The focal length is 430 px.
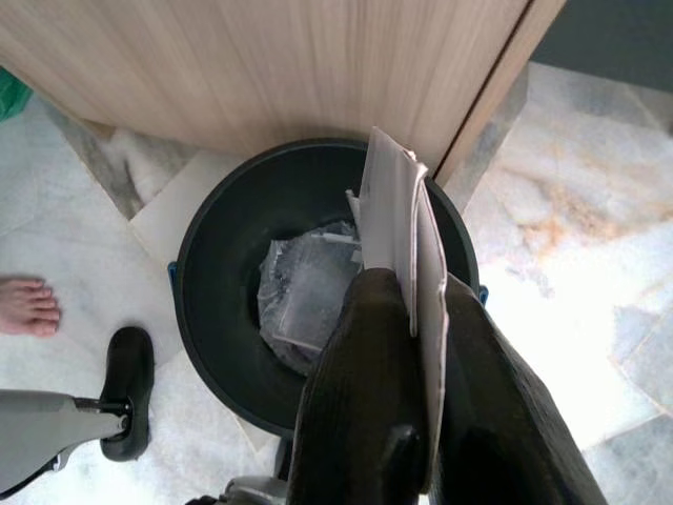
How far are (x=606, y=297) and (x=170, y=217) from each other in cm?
73.0

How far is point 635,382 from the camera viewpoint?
660mm

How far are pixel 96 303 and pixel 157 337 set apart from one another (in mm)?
119

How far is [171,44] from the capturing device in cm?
35.5

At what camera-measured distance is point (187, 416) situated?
26.09 inches

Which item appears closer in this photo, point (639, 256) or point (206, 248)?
point (206, 248)

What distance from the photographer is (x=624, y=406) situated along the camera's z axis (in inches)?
25.80

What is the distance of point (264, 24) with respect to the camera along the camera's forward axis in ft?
0.961

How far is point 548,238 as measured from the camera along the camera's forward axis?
0.695 meters

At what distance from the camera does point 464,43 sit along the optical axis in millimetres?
258

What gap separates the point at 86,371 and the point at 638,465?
87.3cm

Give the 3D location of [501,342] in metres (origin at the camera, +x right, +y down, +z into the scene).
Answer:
(0.026, 0.014, 0.066)

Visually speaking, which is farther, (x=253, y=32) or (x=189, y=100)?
(x=189, y=100)

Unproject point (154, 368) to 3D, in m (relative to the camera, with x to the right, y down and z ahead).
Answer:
(-0.287, 0.188, 0.674)

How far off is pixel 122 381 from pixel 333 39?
0.573 m

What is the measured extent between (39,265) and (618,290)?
3.145ft

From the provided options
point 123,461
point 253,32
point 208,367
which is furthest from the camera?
point 123,461

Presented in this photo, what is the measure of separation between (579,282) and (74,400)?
752 mm

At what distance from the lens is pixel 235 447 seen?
0.654 metres

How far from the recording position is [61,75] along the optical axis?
497 mm

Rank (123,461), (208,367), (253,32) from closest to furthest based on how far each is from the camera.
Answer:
(253,32) < (208,367) < (123,461)

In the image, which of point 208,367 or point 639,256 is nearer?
point 208,367

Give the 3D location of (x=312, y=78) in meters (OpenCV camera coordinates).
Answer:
(-0.018, -0.142, 0.348)
